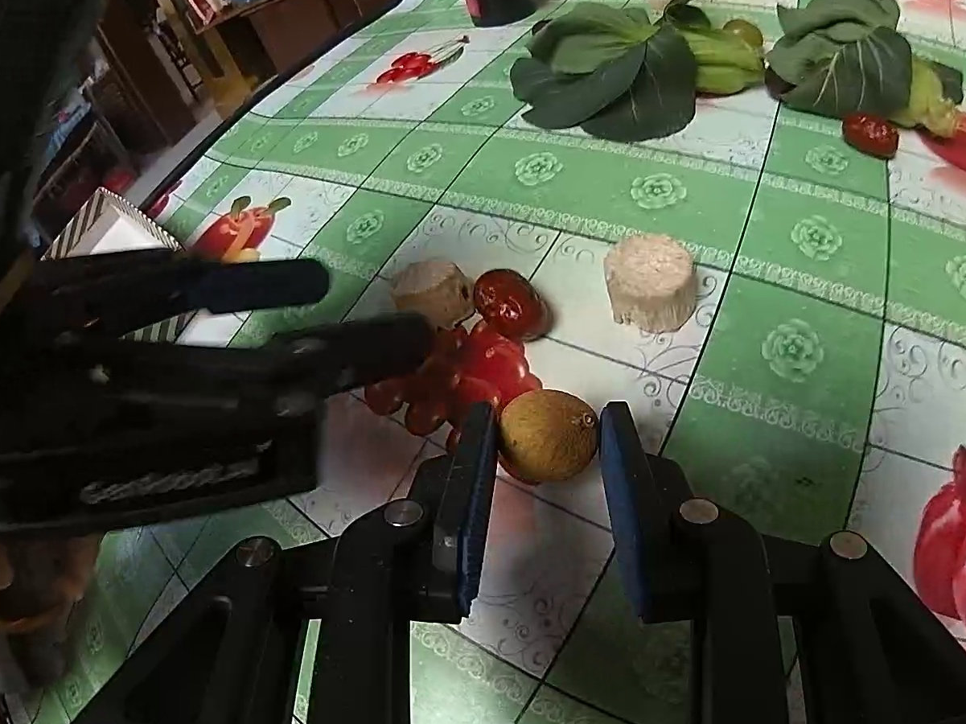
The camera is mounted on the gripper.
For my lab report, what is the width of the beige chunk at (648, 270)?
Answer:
2.8 centimetres wide.
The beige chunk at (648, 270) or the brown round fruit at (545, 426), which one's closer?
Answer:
Looks like the brown round fruit.
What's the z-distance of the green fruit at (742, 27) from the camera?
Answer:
About 24.0 centimetres from the camera.
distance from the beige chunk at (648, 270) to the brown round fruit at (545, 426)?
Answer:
The distance is about 6.3 centimetres.
